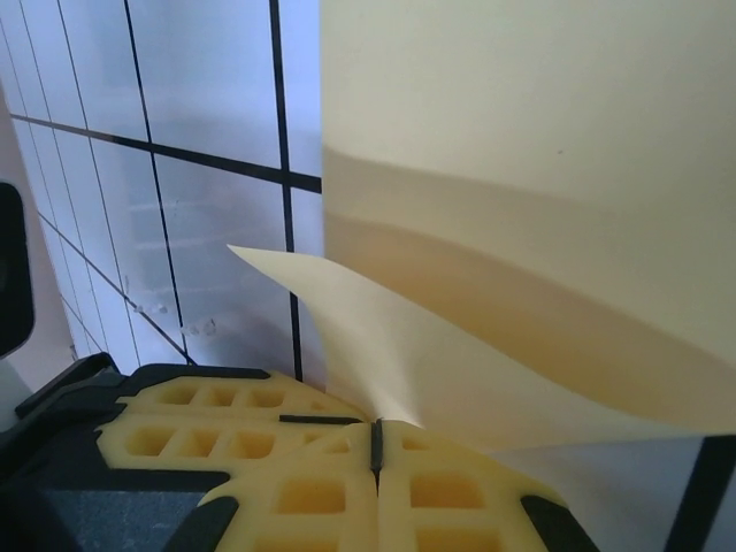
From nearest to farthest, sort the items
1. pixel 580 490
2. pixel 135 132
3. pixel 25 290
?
1. pixel 580 490
2. pixel 25 290
3. pixel 135 132

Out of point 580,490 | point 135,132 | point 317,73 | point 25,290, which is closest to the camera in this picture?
point 580,490

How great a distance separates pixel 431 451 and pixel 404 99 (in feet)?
0.205

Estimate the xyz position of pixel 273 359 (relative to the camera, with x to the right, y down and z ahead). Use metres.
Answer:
(-0.032, 0.026, 0.153)

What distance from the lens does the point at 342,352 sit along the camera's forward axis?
0.382 feet

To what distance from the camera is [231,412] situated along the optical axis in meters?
0.116

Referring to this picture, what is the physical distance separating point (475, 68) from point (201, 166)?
0.112 metres

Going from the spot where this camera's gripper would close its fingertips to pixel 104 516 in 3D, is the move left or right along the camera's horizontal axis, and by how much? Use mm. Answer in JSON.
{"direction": "left", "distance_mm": 54}

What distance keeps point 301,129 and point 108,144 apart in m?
0.172

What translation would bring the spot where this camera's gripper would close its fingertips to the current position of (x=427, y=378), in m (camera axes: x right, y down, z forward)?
(0.011, -0.014, 0.003)

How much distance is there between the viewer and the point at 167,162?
0.581 feet

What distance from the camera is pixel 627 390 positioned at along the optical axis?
6.7 centimetres

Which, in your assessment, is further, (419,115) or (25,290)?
(25,290)

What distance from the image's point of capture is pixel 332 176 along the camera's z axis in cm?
10.4

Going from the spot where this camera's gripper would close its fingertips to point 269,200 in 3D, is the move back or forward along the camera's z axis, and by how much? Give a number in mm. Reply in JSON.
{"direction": "forward", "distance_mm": 34}

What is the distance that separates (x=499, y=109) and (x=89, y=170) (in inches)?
11.14

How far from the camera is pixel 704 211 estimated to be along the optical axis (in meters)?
0.054

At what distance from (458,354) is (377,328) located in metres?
0.021

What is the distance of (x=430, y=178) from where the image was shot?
0.084 m

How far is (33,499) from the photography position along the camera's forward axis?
0.297 ft

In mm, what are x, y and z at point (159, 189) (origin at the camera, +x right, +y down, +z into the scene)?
(-88, -39, 191)

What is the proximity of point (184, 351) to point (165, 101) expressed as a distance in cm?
11.9

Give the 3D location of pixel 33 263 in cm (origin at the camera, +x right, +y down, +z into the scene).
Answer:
(-39.5, -2.0, 53.3)

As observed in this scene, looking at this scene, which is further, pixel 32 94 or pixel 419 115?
pixel 32 94

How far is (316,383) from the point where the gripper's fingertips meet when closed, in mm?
46

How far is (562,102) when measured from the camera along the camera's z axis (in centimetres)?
6.3

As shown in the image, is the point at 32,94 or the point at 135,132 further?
the point at 32,94
